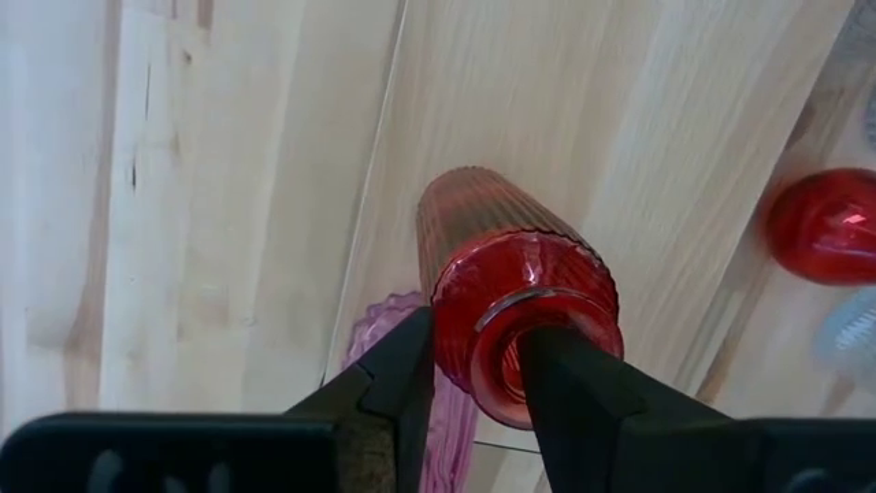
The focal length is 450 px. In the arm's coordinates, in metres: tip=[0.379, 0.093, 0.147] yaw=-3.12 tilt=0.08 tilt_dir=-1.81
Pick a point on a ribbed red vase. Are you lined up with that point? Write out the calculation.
Ribbed red vase: at (507, 260)
Spot straight below the gripper: (482, 327)
Gap right in the image ≈ 0.004 m
Gap up in the image ≈ 0.018 m
Image right, in the arm's axes = (cos(yaw), sin(yaw)) = (cos(-3.12), sin(-3.12)) = (-1.000, -0.022)
Image up, in the arm's axes = (-sin(yaw), cos(yaw)) = (0.022, -1.000)
Move = gap right · image right + gap up · image up = 0.004 · (-1.000, -0.022) + 0.018 · (0.022, -1.000) = (-0.004, -0.018) m
Goal = tip + move = (0.379, 0.093) + (-0.004, -0.018) = (0.375, 0.075) m
Length of the move = √((-0.004)² + (-0.018)²) = 0.018 m
Lined up (within 0.02 m)? 0.018 < 0.02, so yes
